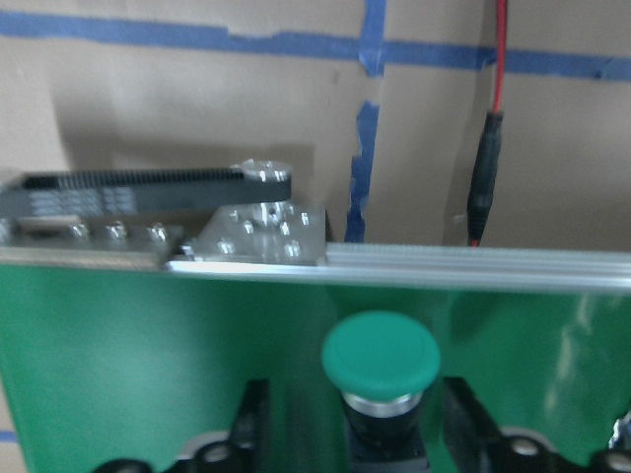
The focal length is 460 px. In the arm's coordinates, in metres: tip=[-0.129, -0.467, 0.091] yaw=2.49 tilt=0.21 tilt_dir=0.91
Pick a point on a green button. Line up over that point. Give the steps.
Green button: at (380, 355)
Going straight down, the gripper lands at: (353, 402)
Offset right in the picture ≈ 0.010 m
Offset up in the picture ≈ 0.015 m
Picture right, in the arm's axes = (cos(yaw), sin(yaw)) = (cos(2.49), sin(2.49)) = (-0.795, 0.606)
Picture up, in the arm's axes = (-sin(yaw), cos(yaw)) = (-0.606, -0.795)
Move = offset right × picture right + offset up × picture up = 0.010 × (-0.795, 0.606) + 0.015 × (-0.606, -0.795) = (-0.017, -0.006) m
Target = tip + move = (-0.129, -0.467) + (-0.017, -0.006) = (-0.146, -0.473) m
Length of the move = √((-0.017)² + (-0.006)²) = 0.018 m
Lined up to begin with (within 0.02 m)? 0.018 < 0.02, so yes
